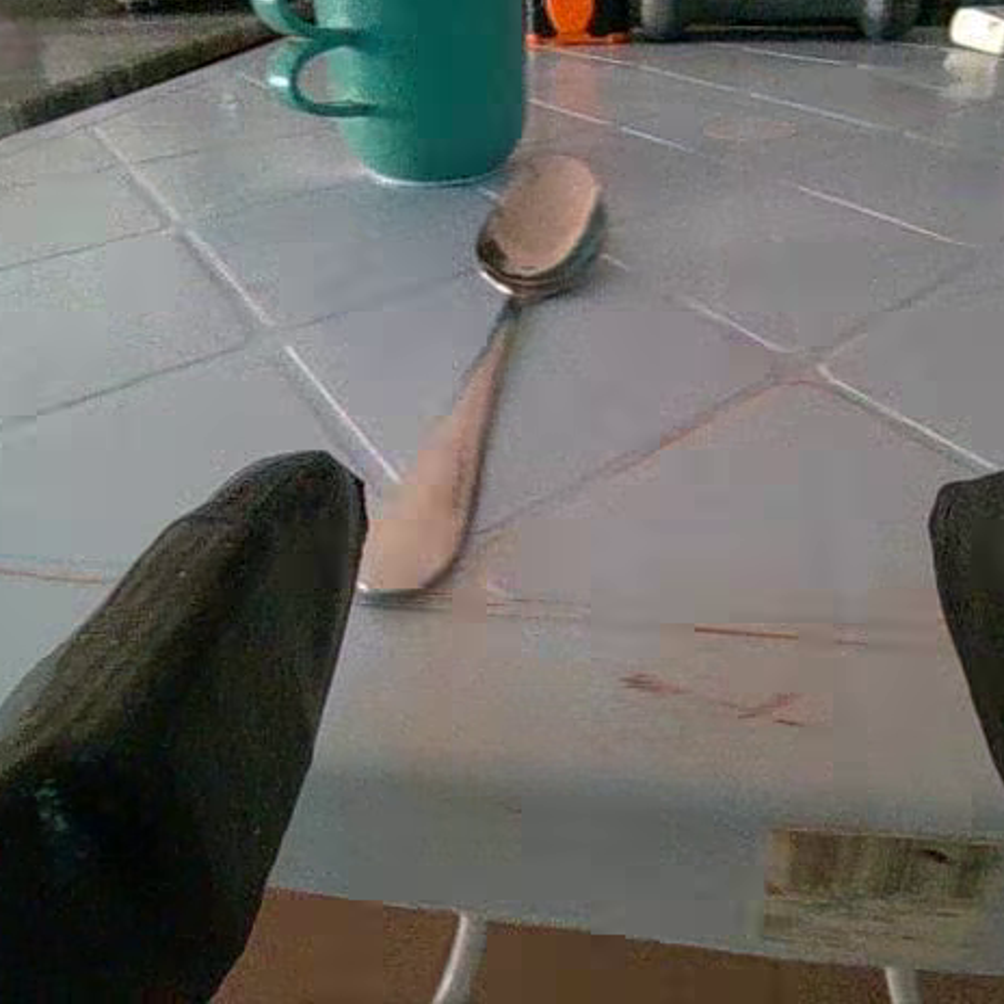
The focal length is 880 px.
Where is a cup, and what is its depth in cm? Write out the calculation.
Pixel: (420, 42)
Endpoints: (269, 74), (522, 74)
Span in the image = 522 - 269 = 253 px
Physical span ≈ 9.4 cm
Distance from the camera = focal length · physical span / span in the image = 880 · 9.4 / 253 = 32.7 cm
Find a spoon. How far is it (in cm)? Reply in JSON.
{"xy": [544, 234], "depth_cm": 28.1}
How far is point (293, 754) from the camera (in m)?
0.08
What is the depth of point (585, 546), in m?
0.16
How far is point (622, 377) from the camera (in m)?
0.22
